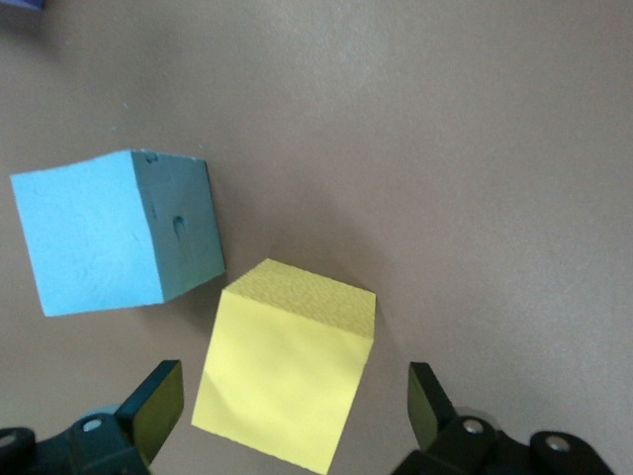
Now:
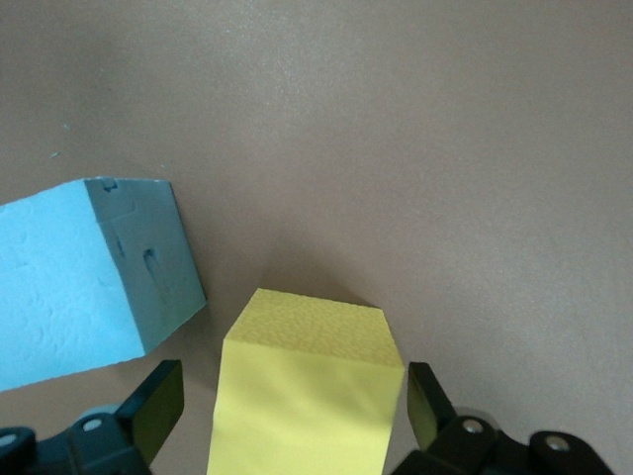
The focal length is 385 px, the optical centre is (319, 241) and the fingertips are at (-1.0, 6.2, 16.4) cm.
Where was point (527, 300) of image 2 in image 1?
[521, 306]
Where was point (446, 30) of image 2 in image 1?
[467, 42]
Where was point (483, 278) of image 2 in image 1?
[479, 280]
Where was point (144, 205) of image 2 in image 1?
[179, 178]
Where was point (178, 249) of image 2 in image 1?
[205, 220]
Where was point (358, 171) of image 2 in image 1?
[371, 167]
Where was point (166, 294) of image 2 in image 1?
[189, 256]
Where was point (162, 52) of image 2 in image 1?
[211, 47]
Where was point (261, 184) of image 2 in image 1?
[283, 171]
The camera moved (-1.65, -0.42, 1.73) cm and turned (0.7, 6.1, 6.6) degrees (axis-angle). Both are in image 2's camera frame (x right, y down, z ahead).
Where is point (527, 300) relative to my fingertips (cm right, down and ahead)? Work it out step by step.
Match in image 1: (521, 306)
Lens distortion: small
Corrected for the turn = (521, 306) rotated by (-0.7, -6.1, -6.6) degrees = (478, 287)
Disparity in x = 478 - 527 = -49 px
Pixels from centre = 478 - 319 = 159 px
Depth = (focal length × move right - pixels from centre × move ahead) / disparity = (385 × (-1.65) - 159 × 1.73) / (-49) = (-635.25 - 275.07) / (-49) = -910.32 / (-49) = 18.6 cm
Right of the camera ≈ 10.2 cm
Down from the camera ≈ 2.9 cm
Offset = (right, down, depth) - fingertips = (10.2, 2.9, 18.6) - (-1.0, 6.2, 16.4) = (11.2, -3.3, 2.2) cm
Is that point where the fingertips would close? no
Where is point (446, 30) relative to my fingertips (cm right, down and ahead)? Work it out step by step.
Match in image 1: (467, 42)
Lens distortion: small
Corrected for the turn = (467, 42) rotated by (-0.7, -6.1, -6.6) degrees = (399, 41)
Disparity in x = 399 - 446 = -47 px
Pixels from centre = 399 - 319 = 80 px
Depth = (focal length × move right - pixels from centre × move ahead) / disparity = (385 × (-1.65) - 80 × 1.73) / (-47) = (-635.25 - 138.4) / (-47) = -773.65 / (-47) = 16.5 cm
Right of the camera = (x - centre x) × depth / focal length = (446 - 319) × 16.5 / 385 = 5.4 cm
Down from the camera = (y - centre y) × depth / focal length = (30 - 241) × 16.5 / 385 = -9.0 cm
Offset = (right, down, depth) - fingertips = (5.4, -9.0, 16.5) - (-1.0, 6.2, 16.4) = (6.4, -15.2, 0.1) cm
Is that point where the fingertips would close? no
